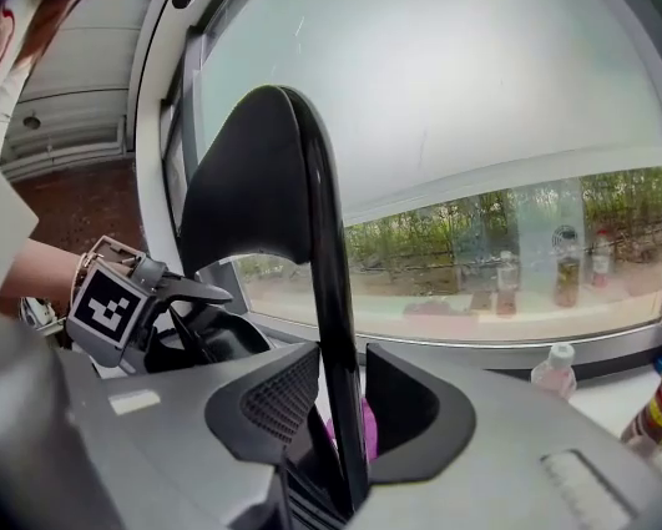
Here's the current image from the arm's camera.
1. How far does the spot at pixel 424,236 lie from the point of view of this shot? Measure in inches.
Roughly 14.8 inches
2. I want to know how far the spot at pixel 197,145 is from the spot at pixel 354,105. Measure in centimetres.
Roughly 98.0 centimetres
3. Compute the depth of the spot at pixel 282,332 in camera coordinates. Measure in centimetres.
Roughly 73.2 centimetres
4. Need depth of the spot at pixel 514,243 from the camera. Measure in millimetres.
Roughly 269 millimetres
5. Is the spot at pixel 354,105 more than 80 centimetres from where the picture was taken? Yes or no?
No
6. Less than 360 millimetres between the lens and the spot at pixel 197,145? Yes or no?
No
